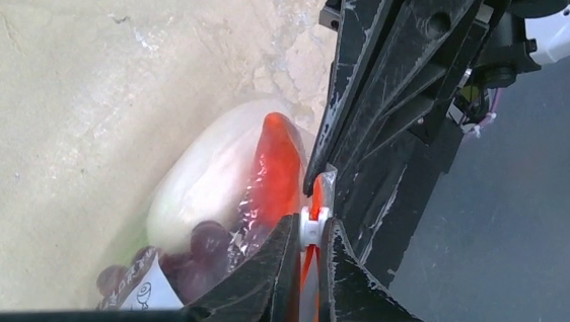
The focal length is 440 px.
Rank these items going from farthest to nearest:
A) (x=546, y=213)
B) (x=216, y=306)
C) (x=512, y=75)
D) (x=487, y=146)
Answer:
1. (x=546, y=213)
2. (x=487, y=146)
3. (x=512, y=75)
4. (x=216, y=306)

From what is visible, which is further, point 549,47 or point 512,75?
point 512,75

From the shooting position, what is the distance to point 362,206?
487 millimetres

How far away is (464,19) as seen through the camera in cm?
16.2

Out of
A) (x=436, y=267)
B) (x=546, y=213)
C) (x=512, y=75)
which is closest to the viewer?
(x=512, y=75)

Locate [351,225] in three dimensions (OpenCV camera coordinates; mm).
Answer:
(74, 71, 479)

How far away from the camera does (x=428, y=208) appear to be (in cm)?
52.3

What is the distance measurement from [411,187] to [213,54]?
27.1 centimetres

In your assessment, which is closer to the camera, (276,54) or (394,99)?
(394,99)

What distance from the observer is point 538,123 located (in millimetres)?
629

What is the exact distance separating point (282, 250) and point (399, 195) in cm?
42.0

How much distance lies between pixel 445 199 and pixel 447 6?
1.423ft

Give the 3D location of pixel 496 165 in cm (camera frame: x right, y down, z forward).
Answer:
(29.5, 0.7, 58.1)

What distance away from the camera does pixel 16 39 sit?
0.369 meters

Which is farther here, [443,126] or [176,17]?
[443,126]

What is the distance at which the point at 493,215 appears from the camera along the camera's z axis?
572 millimetres

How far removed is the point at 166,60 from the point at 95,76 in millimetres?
62

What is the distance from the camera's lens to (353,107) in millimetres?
163

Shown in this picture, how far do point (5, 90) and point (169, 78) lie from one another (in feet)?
0.409

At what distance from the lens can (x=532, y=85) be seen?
2.068ft

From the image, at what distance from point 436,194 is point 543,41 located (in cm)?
22.0

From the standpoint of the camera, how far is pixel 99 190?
385mm

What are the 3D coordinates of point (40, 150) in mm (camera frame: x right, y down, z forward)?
(-193, -9, 370)
